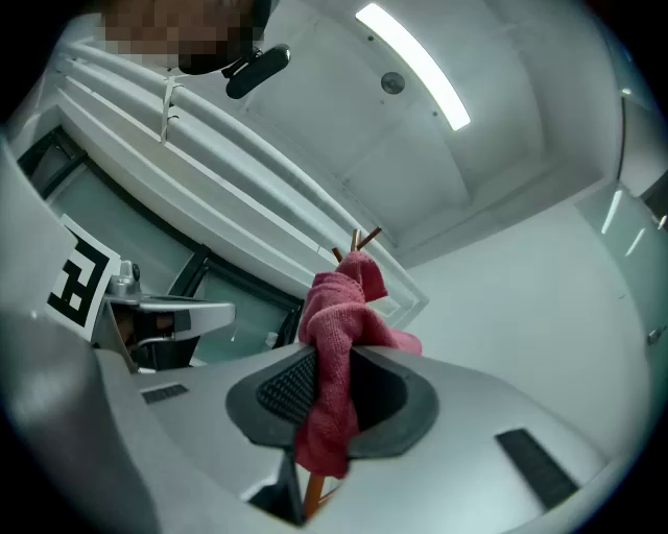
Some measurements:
line length the spot at pixel x=239, y=203 to the spot at pixel x=249, y=334 (cm)	98
nearer the camera, the spot at pixel x=368, y=333 or the spot at pixel x=241, y=134	spot at pixel x=368, y=333
the spot at pixel x=273, y=284 observed depth (cm)	118
d(the spot at pixel x=400, y=242, the spot at pixel x=457, y=306) (cm)	131
depth to the spot at pixel x=249, y=334 (cm)	113
